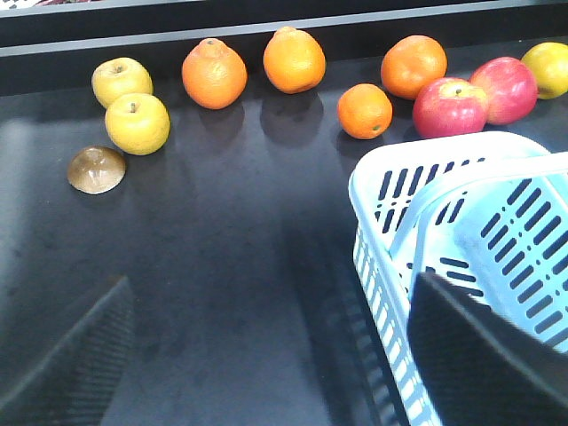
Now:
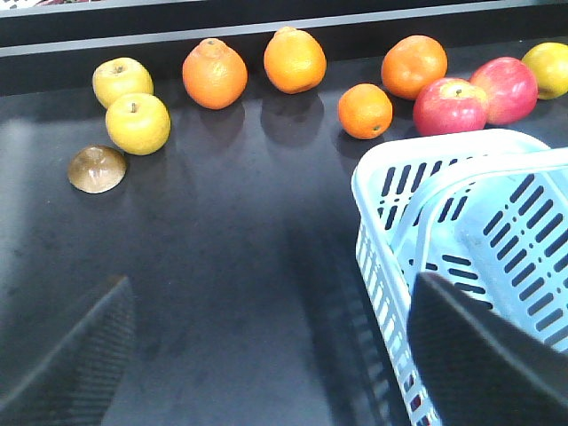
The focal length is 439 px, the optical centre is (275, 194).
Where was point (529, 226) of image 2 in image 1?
[527, 228]
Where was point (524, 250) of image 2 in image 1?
[521, 252]
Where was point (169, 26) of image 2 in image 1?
[168, 25]
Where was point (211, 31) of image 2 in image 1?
[211, 31]
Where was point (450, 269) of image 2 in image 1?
[448, 272]
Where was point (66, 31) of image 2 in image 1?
[65, 31]
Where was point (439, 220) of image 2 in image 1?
[436, 223]
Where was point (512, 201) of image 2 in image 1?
[509, 203]
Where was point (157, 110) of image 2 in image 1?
[156, 110]
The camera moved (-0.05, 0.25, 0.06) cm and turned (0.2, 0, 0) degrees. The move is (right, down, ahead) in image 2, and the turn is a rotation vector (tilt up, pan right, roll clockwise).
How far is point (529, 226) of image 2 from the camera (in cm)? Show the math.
Same point in image 1: (527, 228)
Lens distortion: small
With the camera's turn undone = (527, 228) rotated by (-0.2, 0, 0) degrees = (527, 230)
Parallax in y = 230 - 226 = 4 px, too small to triangulate
Estimated depth ≈ 46.8 cm
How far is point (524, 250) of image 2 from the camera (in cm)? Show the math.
Same point in image 1: (521, 252)
Lens distortion: small
With the camera's turn undone = (521, 252) rotated by (-0.2, 0, 0) degrees = (521, 254)
Parallax in y = 254 - 250 = 4 px, too small to triangulate
Estimated depth ≈ 47.1 cm
